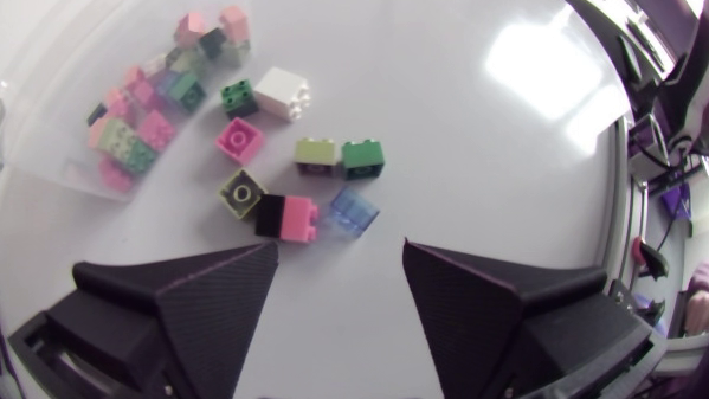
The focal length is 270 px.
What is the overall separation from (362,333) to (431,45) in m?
0.32

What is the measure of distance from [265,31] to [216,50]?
10.1 centimetres

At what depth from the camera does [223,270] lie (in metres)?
0.06

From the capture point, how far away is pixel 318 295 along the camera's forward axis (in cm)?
20.4

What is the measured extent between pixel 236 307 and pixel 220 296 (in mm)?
11

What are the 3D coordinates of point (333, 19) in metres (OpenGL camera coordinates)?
(-0.024, 0.227, -0.284)

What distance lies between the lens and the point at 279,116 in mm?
240

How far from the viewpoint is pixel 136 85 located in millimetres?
143

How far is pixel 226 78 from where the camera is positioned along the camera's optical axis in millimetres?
245

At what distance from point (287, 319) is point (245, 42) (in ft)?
0.89

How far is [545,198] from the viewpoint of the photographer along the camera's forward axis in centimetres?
23.9

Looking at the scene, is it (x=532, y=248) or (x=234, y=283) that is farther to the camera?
(x=532, y=248)

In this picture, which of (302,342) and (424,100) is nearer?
(302,342)

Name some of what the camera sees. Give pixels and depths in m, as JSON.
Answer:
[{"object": "pale blue translucent brick", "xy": [353, 210], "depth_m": 0.191}, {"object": "chunky white brick", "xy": [282, 91], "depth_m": 0.216}, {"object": "dark green brick", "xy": [362, 159], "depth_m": 0.203}, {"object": "light green brick", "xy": [316, 154], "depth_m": 0.201}, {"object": "black-and-pink two-part block", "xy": [287, 217], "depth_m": 0.187}]

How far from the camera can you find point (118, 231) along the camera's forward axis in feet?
0.65

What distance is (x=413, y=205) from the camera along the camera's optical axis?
228 millimetres

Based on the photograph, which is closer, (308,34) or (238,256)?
(238,256)

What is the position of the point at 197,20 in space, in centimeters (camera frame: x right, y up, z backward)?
(-12.8, 14.4, -15.5)
